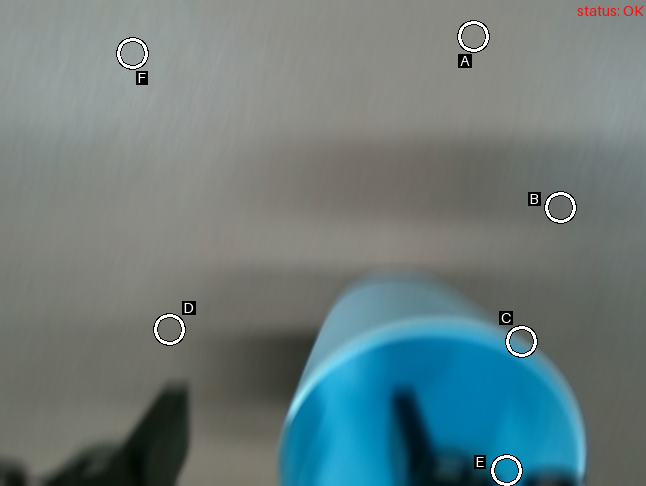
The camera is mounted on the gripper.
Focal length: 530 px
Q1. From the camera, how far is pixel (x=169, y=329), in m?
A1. 0.213 m

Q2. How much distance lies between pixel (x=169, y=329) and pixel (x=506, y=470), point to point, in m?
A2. 0.133 m

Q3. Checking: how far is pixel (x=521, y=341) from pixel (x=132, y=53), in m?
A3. 0.186 m

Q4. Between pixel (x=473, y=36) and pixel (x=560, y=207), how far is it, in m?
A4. 0.072 m

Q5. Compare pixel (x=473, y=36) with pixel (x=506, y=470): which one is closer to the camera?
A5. pixel (x=506, y=470)

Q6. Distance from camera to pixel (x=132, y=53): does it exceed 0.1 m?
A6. yes

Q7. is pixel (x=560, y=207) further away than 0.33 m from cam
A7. no

